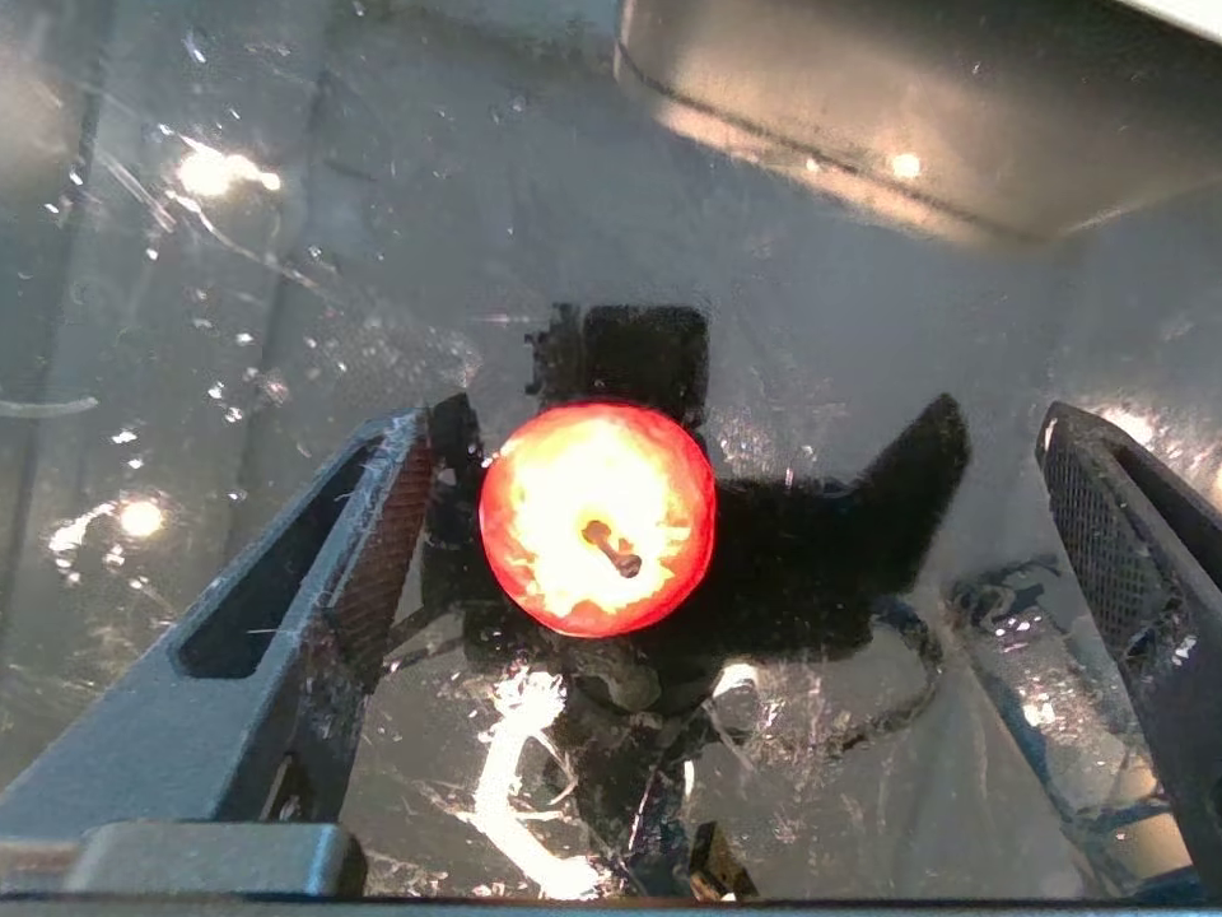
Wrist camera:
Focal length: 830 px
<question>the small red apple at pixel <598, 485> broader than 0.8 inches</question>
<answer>Yes</answer>
